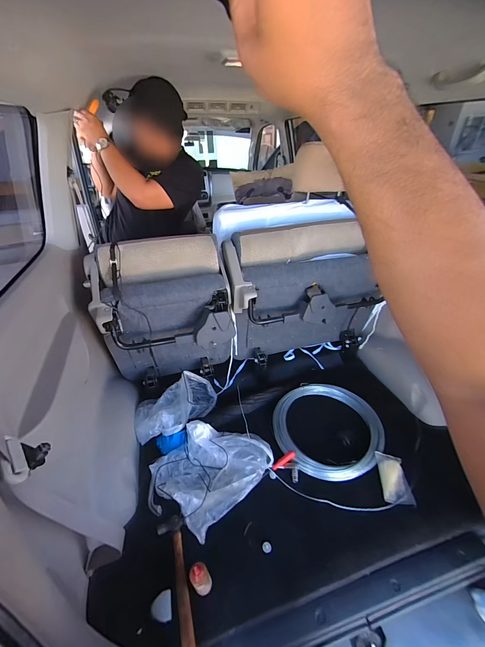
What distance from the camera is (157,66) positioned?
1278 mm

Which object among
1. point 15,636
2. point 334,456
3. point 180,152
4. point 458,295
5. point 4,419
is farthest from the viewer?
point 180,152

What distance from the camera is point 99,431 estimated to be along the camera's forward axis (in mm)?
911

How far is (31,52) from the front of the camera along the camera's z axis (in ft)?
3.438

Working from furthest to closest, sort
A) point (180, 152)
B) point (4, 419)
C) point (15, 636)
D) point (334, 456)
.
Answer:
point (180, 152)
point (334, 456)
point (4, 419)
point (15, 636)

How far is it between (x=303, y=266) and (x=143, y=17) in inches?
47.75

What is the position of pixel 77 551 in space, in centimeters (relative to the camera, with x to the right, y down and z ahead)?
(-42.3, 58.4, 71.1)

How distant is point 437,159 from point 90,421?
0.988m

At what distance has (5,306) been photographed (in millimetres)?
604

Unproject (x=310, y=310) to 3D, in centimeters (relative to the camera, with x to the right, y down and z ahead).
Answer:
(26.1, -5.1, 107.1)

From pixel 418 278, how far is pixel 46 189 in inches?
44.12

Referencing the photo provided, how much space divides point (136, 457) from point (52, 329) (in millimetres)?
533

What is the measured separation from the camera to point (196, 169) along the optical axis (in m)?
1.323

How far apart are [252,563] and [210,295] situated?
2.713 ft

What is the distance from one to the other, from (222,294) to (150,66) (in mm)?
1163

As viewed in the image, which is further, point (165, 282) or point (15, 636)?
point (165, 282)

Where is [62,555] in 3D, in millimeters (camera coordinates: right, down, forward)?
(-411, 530, 633)

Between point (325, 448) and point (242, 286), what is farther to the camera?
point (325, 448)

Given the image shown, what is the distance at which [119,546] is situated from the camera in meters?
0.659

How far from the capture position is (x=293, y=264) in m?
1.056

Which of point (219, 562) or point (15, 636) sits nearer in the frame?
point (15, 636)

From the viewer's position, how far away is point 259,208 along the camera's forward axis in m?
1.202

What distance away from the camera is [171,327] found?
104.8cm
